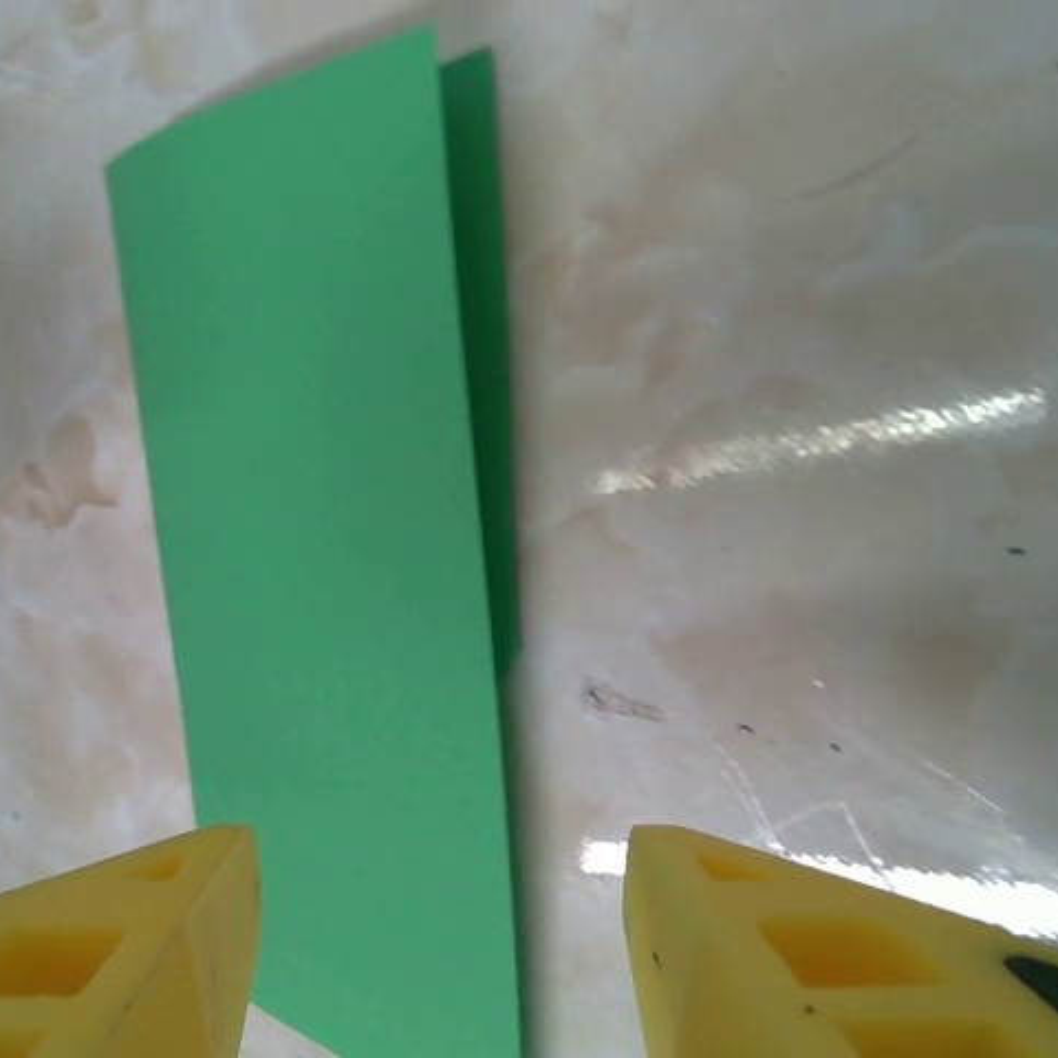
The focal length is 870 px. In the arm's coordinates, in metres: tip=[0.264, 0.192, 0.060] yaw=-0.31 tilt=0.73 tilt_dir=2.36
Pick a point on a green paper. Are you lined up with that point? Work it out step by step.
Green paper: pixel (285, 241)
Where the gripper would land if it went straight down: (649, 730)
Offset right in the image ~ -0.074 m
Offset up in the image ~ 0.080 m
Image right, in the arm's axes = (cos(yaw), sin(yaw)) = (cos(-0.31), sin(-0.31)) = (0.952, -0.305)
Image up, in the arm's axes = (-sin(yaw), cos(yaw)) = (0.305, 0.952)
Move = offset right * image right + offset up * image up = -0.074 * (0.952, -0.305) + 0.080 * (0.305, 0.952) = (-0.046, 0.099) m
Target = tip + move = (0.264, 0.192) + (-0.046, 0.099) = (0.218, 0.291) m
Distance to move = sqrt((-0.046)**2 + 0.099**2) = 0.109 m
Lined up (within 0.02 m)? 0.109 >= 0.02, so no
